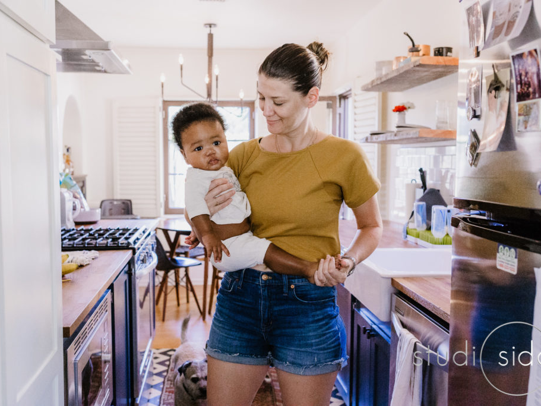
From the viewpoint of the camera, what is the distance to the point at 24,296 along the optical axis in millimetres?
955

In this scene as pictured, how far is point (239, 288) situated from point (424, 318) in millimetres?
659

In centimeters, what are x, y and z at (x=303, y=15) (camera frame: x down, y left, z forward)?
(-177, -31, 434)

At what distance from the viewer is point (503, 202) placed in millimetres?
907

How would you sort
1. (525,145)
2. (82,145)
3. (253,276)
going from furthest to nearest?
(82,145) → (253,276) → (525,145)

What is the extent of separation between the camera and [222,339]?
1276 millimetres

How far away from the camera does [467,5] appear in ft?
3.55

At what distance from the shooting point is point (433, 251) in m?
2.36

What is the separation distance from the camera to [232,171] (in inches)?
54.3

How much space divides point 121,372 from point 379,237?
1.50 metres

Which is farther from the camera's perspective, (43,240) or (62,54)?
(62,54)

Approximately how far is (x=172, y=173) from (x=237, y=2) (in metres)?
2.59

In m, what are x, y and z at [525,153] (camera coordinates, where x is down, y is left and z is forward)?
(-0.09, -0.46, 0.84)

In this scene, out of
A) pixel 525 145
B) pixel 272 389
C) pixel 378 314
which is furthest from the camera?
pixel 272 389

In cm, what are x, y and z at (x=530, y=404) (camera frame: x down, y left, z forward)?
(35, -45, 81)

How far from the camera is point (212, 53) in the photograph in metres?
4.67

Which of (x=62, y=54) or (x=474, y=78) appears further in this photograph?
(x=62, y=54)

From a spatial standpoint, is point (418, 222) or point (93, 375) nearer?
point (93, 375)

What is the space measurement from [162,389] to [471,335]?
2.46 metres

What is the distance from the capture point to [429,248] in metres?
2.46

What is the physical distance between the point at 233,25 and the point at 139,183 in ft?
7.32

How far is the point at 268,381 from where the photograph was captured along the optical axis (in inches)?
124

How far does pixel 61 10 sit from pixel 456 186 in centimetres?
173
